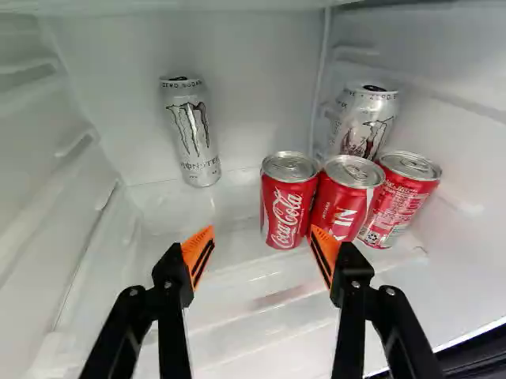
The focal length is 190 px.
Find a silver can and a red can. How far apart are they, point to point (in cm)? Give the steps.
Silver can: pixel (368, 126), depth ~ 19.8 cm
Red can: pixel (286, 210), depth ~ 18.5 cm
Offset across the image ~ 12.5 cm
Depth offset = 19.8 - 18.5 = 1.3 cm
Straight-line distance = sqrt(offset across the image**2 + depth offset**2) = sqrt(12.5**2 + 1.3**2) = 12.6 cm
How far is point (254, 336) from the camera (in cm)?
29.5
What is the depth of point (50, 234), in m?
0.18
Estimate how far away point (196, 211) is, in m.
0.40
